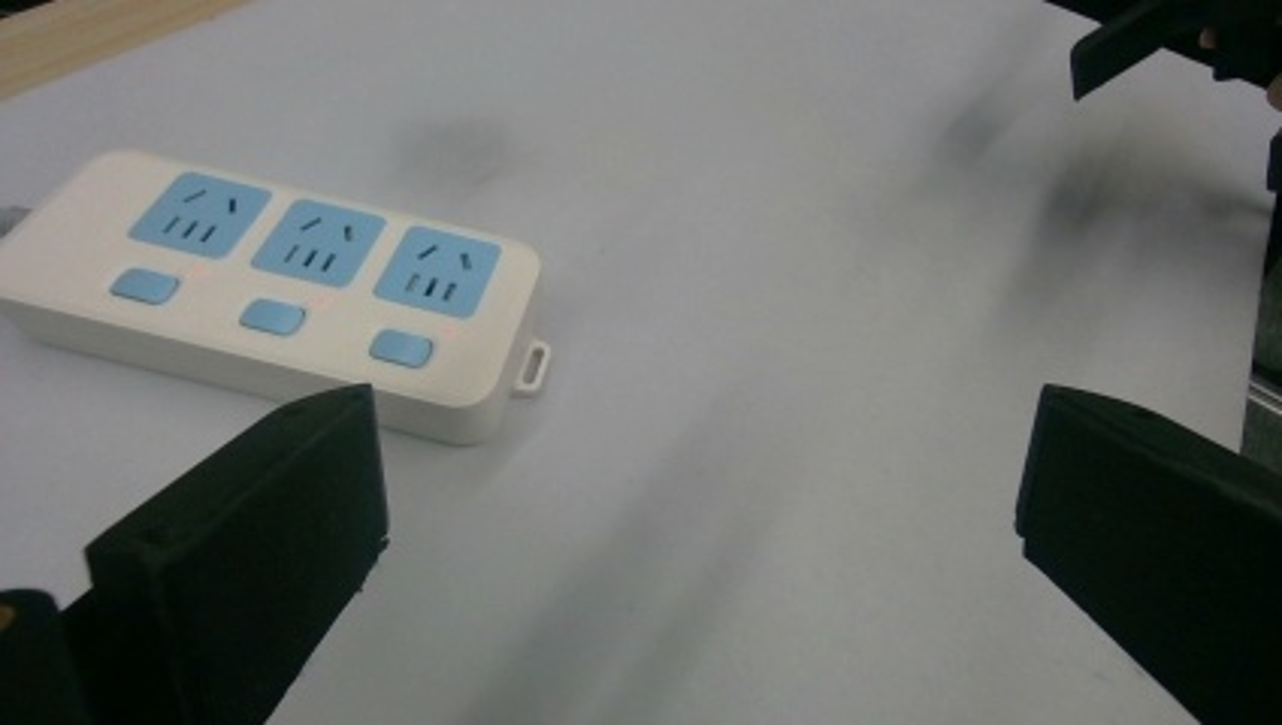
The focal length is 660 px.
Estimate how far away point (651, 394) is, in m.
0.242
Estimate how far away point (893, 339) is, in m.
0.271
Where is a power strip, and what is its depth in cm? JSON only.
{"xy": [219, 279], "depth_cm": 20.9}
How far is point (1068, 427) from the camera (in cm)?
8.0
